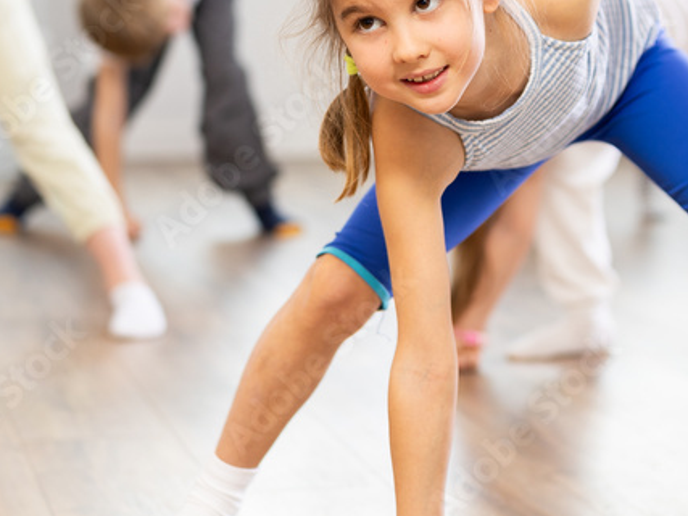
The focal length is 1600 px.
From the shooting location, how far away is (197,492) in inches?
62.1

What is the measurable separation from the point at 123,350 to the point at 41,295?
509 mm

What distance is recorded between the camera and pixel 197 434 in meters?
2.03

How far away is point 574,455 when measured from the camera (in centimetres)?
192

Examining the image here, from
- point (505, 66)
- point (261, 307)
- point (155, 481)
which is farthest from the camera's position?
point (261, 307)

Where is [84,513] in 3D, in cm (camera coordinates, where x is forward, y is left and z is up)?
(174, 28, -27)

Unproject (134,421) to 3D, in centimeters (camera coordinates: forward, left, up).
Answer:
(211, 27, -21)

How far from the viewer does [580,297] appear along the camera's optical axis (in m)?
2.46

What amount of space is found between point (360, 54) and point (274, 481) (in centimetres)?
74

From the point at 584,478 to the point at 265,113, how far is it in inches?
127

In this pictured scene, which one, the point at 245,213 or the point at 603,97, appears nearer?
the point at 603,97

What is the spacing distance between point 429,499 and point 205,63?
239 centimetres

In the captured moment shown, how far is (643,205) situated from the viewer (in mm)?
3863

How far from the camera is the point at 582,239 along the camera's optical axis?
244cm

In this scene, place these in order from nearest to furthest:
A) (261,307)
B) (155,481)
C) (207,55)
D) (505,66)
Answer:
(505,66) < (155,481) < (261,307) < (207,55)

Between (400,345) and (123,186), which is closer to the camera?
(400,345)

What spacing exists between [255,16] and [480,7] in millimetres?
3679

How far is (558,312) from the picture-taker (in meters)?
2.77

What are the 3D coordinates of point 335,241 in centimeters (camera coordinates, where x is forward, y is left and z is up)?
(152, 1, 2)

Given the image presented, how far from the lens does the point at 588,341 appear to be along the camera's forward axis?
2457mm

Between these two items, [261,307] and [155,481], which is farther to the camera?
[261,307]

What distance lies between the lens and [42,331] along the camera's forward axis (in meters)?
2.67

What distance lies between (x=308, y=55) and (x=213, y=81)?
2.28 meters
